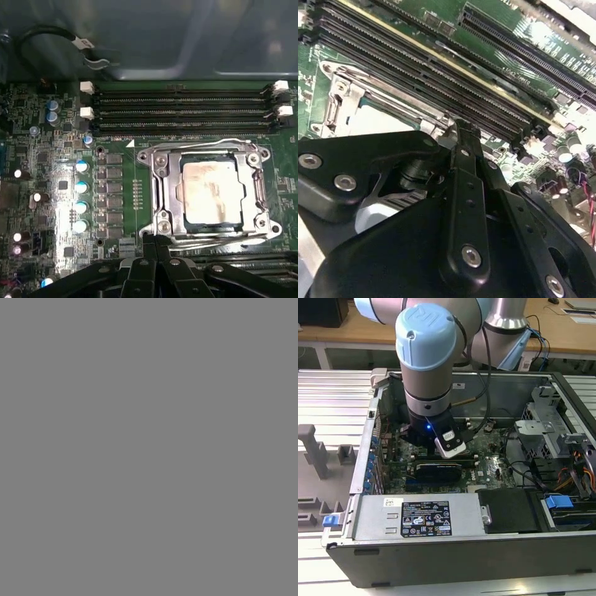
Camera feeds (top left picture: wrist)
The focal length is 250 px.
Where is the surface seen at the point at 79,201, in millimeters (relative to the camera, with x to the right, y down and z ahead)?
(-50, 38, 174)

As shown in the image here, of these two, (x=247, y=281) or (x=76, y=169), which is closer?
(x=247, y=281)

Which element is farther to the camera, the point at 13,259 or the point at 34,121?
the point at 34,121

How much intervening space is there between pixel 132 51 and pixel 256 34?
8.0 cm

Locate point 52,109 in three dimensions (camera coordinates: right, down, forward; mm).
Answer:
(-72, -30, 180)

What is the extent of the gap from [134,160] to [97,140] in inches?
1.25

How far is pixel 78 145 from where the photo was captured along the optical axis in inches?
7.15

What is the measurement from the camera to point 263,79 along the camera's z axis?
0.208 m

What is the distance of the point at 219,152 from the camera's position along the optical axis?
7.33 inches

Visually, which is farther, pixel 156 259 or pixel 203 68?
pixel 203 68

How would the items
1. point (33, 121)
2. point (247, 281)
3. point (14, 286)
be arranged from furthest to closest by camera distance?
point (33, 121) > point (14, 286) > point (247, 281)

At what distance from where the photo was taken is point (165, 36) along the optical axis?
0.157m

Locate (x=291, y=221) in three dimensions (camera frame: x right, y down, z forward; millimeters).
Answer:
(105, 54, 184)

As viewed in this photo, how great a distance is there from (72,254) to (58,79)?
132 mm

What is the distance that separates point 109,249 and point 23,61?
13.7cm

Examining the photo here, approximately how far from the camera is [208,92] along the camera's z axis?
19.9 cm

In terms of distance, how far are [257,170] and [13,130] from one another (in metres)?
0.186

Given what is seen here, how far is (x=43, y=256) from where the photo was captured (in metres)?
0.164

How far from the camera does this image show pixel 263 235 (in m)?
0.178

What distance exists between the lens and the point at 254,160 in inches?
7.33

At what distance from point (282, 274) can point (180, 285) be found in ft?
0.400

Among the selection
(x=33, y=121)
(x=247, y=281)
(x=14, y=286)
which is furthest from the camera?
(x=33, y=121)

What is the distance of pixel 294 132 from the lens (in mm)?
201
